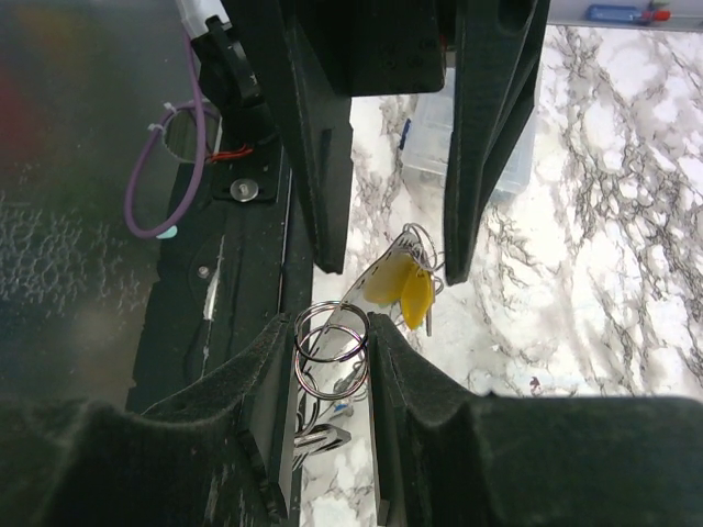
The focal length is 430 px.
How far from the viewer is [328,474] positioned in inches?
13.96

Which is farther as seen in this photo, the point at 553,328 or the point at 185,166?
the point at 185,166

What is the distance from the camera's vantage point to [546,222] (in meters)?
0.471

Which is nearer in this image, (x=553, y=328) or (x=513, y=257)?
(x=553, y=328)

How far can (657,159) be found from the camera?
51.8 centimetres

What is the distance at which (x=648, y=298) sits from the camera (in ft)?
1.433

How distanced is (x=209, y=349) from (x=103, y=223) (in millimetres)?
184

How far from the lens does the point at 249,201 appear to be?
0.466m

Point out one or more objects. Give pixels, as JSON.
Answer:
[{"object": "yellow-tagged keys", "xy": [406, 293]}]

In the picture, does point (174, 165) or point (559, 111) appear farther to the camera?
point (559, 111)

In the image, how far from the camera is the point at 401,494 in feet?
0.204

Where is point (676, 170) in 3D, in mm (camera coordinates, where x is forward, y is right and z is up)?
(511, 386, 115)

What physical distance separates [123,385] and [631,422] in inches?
16.71

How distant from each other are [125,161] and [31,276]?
15.5 centimetres

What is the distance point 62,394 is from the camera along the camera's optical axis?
372mm

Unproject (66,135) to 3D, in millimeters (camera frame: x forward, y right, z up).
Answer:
(496, -336, 153)

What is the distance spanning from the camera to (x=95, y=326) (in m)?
0.400

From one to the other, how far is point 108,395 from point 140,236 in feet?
0.478
